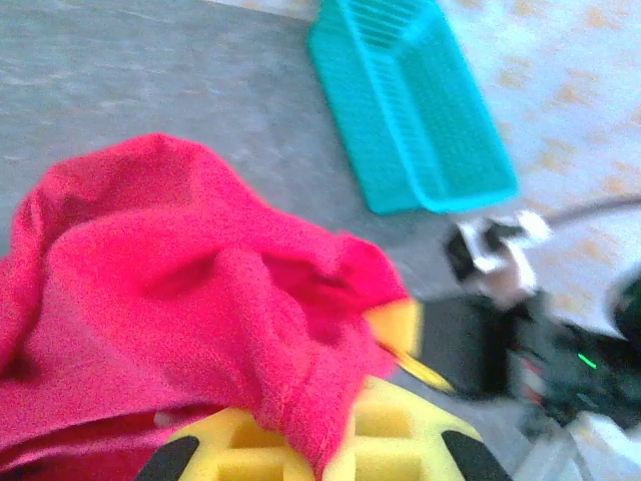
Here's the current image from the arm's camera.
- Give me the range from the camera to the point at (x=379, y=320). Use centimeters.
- 25.9 cm
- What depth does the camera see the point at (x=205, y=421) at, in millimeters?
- 69 mm
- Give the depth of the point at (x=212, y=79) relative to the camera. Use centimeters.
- 45.4 cm
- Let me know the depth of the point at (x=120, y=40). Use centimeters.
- 40.2 cm
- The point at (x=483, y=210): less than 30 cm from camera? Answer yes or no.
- No
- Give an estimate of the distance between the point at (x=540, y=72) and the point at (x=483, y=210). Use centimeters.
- 22.1 cm
